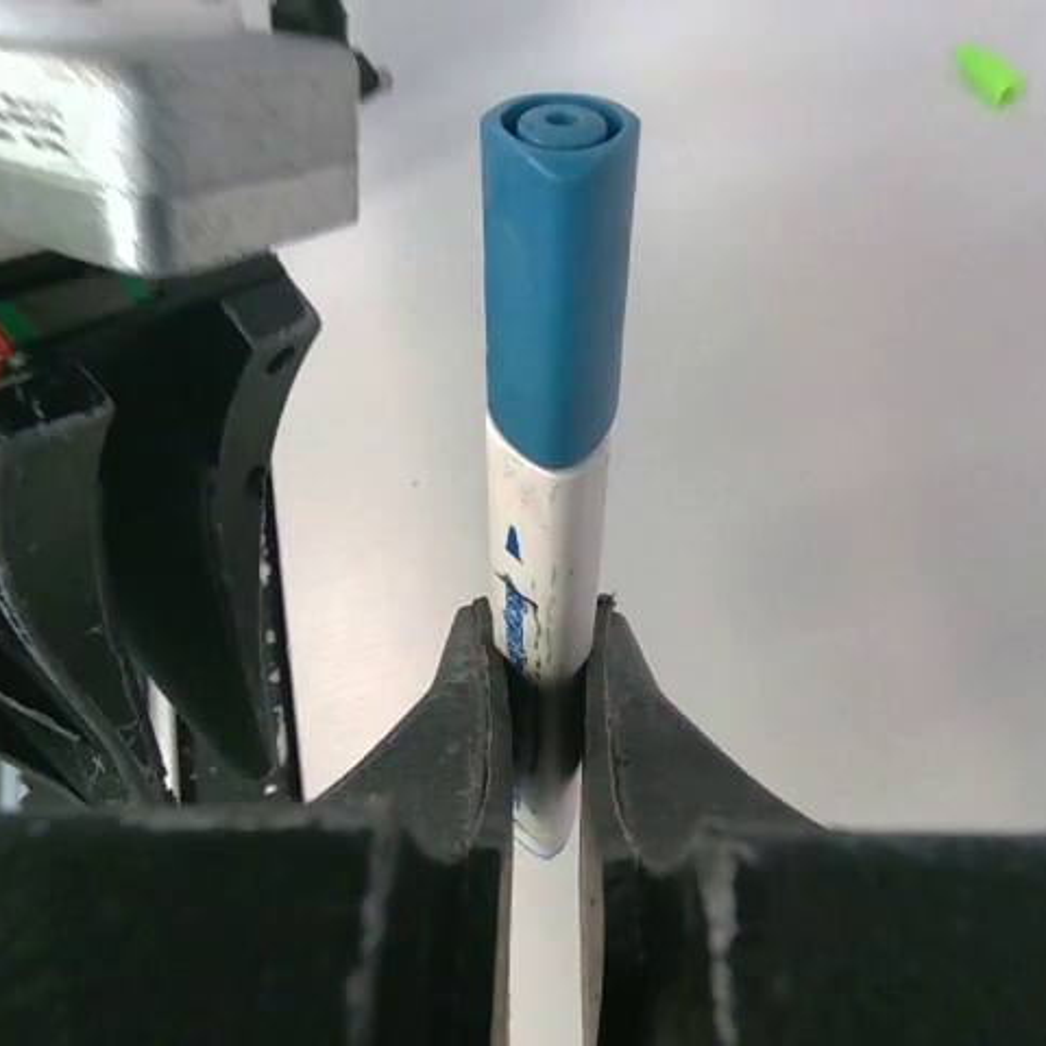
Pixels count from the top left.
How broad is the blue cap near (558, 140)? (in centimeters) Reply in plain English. 1cm
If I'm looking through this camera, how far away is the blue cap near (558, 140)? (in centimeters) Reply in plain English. Estimated at 7cm.
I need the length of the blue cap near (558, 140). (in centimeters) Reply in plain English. Roughly 3cm at its longest.
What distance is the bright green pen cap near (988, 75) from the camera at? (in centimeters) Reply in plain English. Approximately 44cm.
